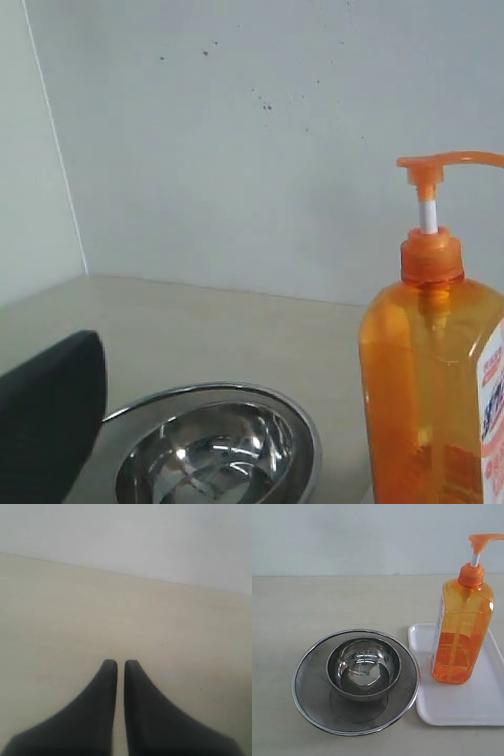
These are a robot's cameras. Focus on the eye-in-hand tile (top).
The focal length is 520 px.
The fingertips would draw level with the bottle @ [433, 389] after a forward move of 0.13 meters.
The lateral shift required before the jaws line up with the bottle @ [433, 389] is 0.06 meters to the right.
In image space, the end effector points at the bottle @ [433, 389] after moving down.
